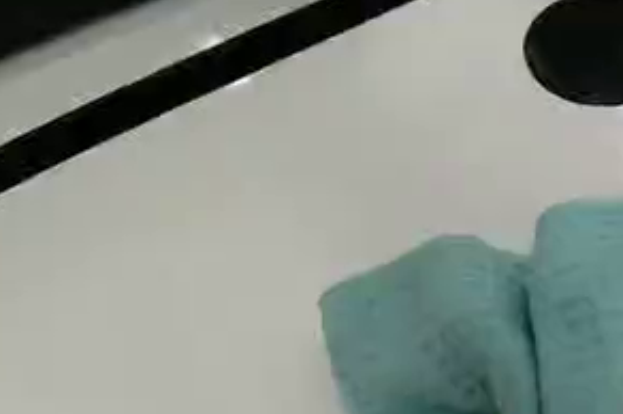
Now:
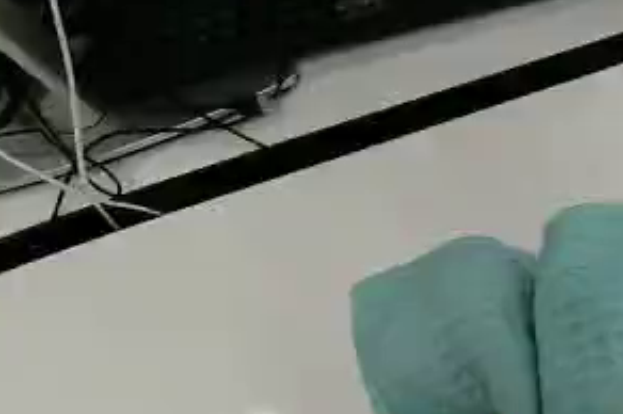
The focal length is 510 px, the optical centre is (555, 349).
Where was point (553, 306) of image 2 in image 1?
moved
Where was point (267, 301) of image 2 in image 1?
out of view
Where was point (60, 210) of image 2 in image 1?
out of view
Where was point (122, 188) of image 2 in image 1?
out of view
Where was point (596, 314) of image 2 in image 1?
moved
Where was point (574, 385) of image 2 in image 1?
moved
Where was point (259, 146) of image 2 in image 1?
out of view
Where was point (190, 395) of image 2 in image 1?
out of view
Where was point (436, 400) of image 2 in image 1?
moved
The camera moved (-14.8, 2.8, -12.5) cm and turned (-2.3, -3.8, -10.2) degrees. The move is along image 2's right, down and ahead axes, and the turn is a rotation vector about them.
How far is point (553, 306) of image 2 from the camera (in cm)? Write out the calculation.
Match in image 1: it moved, so can't triangulate
Depth by eye ~ 13.1 cm
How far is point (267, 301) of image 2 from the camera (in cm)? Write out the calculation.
Match in image 1: out of view, so can't triangulate
Depth by eye ~ 35.8 cm
